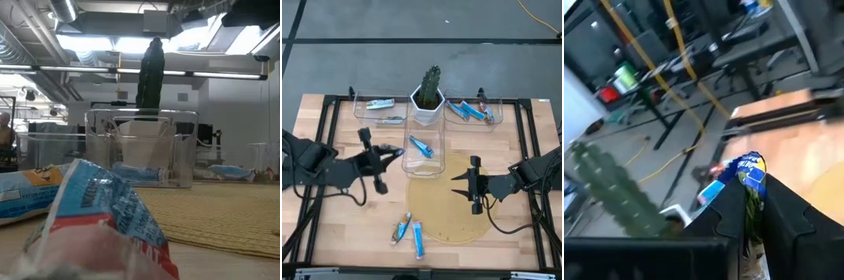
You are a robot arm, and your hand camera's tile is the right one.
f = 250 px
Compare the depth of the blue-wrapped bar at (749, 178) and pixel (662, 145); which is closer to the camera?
blue-wrapped bar at (749, 178)

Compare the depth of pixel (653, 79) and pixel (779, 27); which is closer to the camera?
pixel (779, 27)

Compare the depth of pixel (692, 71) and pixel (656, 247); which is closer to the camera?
pixel (656, 247)

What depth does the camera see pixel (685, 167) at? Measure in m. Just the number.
2.68

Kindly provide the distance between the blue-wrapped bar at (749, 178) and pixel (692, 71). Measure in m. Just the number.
2.29

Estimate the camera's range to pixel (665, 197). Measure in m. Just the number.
2.47

